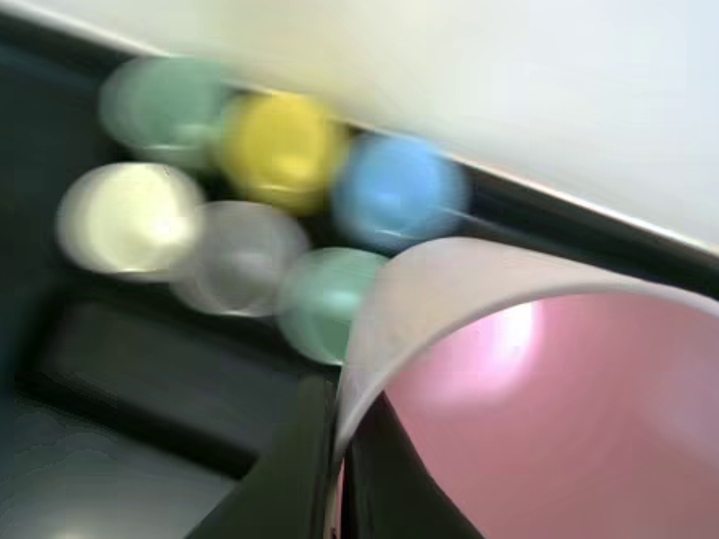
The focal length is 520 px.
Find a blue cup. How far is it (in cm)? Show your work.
Location: (399, 189)
Edge pixels: (382, 249), (420, 138)
Apparent size = √((420 − 382)² + (249 − 138)²) = 117 px
Actual size ≈ 8.8 cm
Depth = focal length × actual size ÷ apparent size = 520 × 8.8 ÷ 117 = 39.1 cm
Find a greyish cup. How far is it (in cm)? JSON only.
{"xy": [238, 258], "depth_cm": 35.3}
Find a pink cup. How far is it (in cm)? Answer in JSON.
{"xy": [581, 394], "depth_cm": 13.3}
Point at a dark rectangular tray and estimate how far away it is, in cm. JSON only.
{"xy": [131, 382], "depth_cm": 39.0}
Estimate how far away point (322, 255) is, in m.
0.35
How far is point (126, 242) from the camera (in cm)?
34.5
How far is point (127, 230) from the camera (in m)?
0.35
